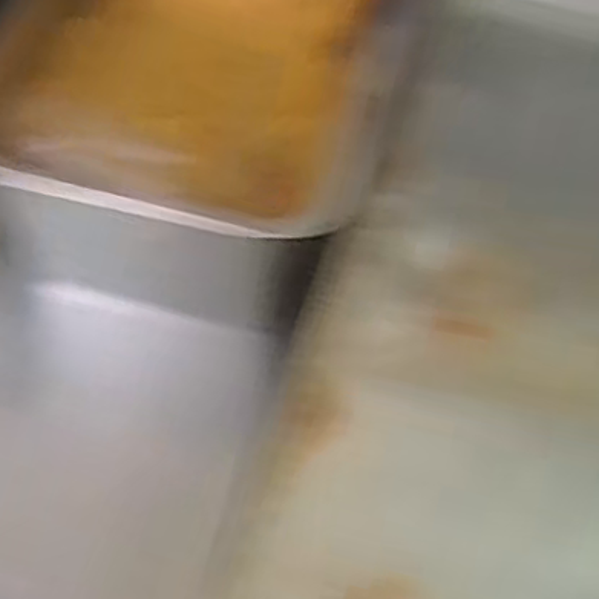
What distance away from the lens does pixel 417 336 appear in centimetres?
50.5

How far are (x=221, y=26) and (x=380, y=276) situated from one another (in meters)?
0.259

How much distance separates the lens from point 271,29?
648 mm

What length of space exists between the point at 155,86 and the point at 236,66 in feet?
0.202

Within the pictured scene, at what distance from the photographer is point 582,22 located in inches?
25.02

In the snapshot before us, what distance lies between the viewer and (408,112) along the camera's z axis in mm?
566

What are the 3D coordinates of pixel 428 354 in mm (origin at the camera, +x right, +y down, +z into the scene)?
(74, 32, 505)

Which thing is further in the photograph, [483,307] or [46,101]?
[46,101]

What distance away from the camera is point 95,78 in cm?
61.5

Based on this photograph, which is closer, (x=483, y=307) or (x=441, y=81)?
(x=483, y=307)

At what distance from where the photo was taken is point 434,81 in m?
0.581

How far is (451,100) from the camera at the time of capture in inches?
22.59

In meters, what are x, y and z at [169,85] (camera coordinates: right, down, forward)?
(-0.095, -0.155, 0.629)

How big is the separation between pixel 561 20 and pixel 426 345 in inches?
11.06

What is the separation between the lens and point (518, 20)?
0.631m

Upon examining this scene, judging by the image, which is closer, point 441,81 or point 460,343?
point 460,343

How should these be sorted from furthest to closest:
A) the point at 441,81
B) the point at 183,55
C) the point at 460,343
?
the point at 183,55 > the point at 441,81 > the point at 460,343

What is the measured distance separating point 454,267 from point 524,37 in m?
0.203

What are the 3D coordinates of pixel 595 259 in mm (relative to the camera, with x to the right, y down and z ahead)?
(179, -24, 541)

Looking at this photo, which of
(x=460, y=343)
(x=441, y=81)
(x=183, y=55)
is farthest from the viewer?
(x=183, y=55)

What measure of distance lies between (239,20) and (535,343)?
32.7 centimetres

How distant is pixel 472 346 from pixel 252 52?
0.283 metres

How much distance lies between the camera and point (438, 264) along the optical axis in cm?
52.4
